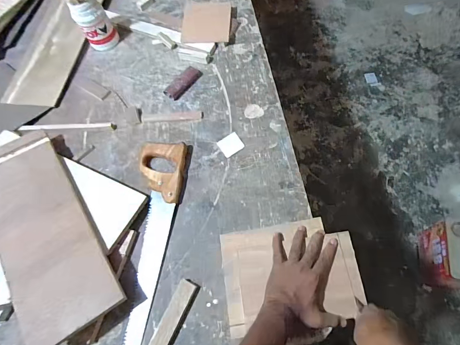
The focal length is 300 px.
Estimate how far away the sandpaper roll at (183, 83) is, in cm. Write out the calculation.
Endpoints: (196, 68), (168, 97)
Physical size ≈ 10.3 cm
Size in pixels = √((196 - 168)² + (97 - 68)²) = 40 px
Distance = focal length × physical size / size in pixels = 300 × 10.3 / 40 = 77.2 cm
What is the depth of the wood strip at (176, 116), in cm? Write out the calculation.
Endpoints: (141, 119), (203, 115)
Physical size ≈ 15.3 cm
Size in pixels = √((203 - 141)² + (119 - 115)²) = 62 px
Distance = focal length × physical size / size in pixels = 300 × 15.3 / 62 = 74.0 cm
